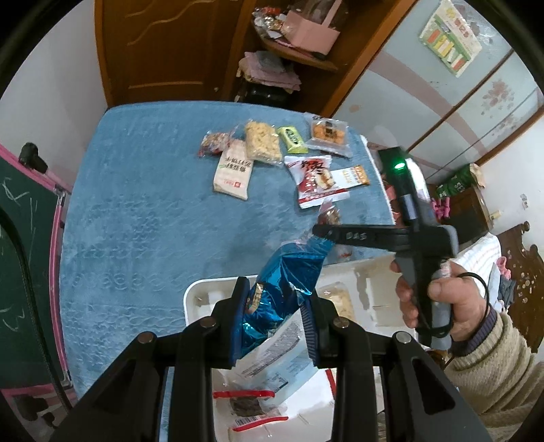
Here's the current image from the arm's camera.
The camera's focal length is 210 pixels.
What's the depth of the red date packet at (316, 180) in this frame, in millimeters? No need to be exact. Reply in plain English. It's 344 millimeters away.
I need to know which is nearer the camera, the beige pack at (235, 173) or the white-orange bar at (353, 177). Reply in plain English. The beige pack, I think.
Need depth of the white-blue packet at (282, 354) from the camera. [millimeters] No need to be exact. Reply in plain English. Its depth is about 235 millimeters.
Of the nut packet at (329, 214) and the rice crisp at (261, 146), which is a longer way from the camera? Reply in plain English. The rice crisp is further.
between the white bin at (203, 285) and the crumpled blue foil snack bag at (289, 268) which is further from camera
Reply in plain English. It would be the white bin.
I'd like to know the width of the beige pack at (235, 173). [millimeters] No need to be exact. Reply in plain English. It's about 58 millimeters across.
